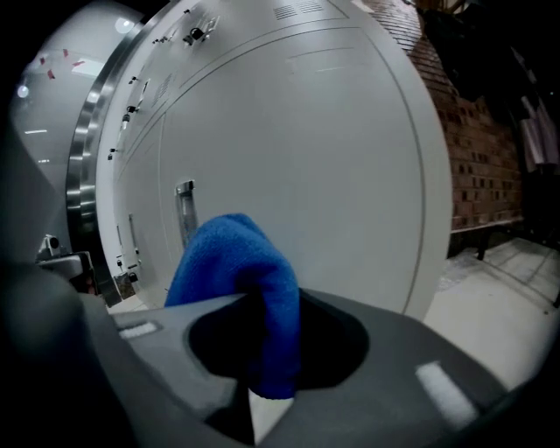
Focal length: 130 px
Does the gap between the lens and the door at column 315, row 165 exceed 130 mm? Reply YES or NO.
NO.

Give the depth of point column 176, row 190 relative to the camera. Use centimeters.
~14.3 cm.

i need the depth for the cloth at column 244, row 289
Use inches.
~3.4 in.

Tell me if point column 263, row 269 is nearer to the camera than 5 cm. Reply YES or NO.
NO.

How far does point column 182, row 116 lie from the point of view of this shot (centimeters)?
~12.6 cm.

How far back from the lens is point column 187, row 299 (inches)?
~2.7 in.

